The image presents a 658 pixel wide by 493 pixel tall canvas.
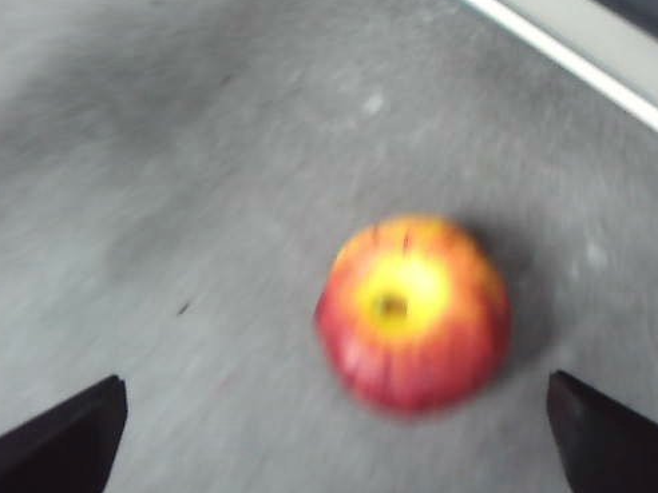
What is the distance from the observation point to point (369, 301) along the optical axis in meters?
0.209

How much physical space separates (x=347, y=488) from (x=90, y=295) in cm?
16.2

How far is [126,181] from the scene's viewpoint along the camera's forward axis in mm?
325

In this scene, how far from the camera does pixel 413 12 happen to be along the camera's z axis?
0.304 meters

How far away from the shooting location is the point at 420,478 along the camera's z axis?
0.246m

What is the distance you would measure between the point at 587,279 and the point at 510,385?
54 millimetres

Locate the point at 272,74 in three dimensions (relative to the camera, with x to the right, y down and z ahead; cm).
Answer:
(-3.0, -9.1, 31.8)

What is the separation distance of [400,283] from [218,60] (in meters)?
0.188

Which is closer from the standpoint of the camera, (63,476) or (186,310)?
(63,476)

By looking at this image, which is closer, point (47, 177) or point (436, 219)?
point (436, 219)

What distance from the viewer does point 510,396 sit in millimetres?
245

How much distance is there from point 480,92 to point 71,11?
0.831ft

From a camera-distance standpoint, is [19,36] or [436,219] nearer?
[436,219]

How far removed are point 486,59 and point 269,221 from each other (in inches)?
5.09

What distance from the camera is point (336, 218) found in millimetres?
286

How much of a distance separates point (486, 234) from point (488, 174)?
2.8cm

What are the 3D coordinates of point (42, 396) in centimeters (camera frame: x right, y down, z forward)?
(-14.3, 7.5, 30.4)

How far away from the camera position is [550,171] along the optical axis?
0.264m

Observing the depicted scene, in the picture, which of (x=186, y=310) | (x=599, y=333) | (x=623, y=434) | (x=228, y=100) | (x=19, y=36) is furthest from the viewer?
(x=19, y=36)

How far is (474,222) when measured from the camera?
0.267 meters

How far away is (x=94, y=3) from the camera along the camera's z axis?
0.366 metres

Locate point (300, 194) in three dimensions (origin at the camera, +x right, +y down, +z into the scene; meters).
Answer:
(-0.014, -0.026, 0.295)

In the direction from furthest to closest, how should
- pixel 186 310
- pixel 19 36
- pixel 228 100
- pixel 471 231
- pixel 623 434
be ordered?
pixel 19 36, pixel 228 100, pixel 186 310, pixel 471 231, pixel 623 434
